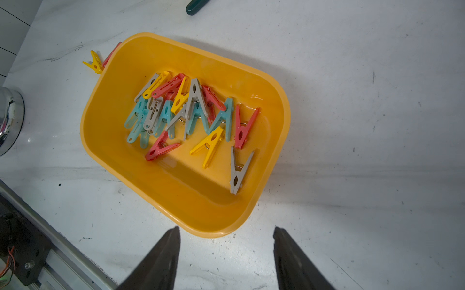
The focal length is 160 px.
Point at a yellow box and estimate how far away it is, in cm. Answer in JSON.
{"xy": [188, 190], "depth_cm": 22.5}
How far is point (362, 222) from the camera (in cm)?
17.7
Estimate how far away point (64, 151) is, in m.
0.308
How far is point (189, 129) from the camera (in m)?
0.235
